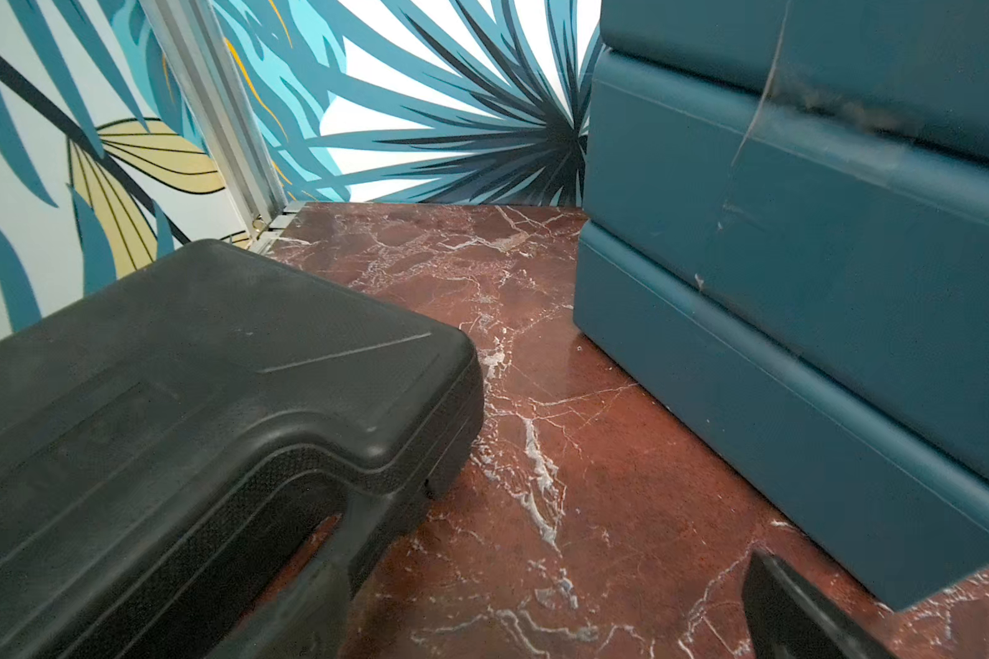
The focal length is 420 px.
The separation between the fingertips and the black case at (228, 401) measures 13.5 cm.
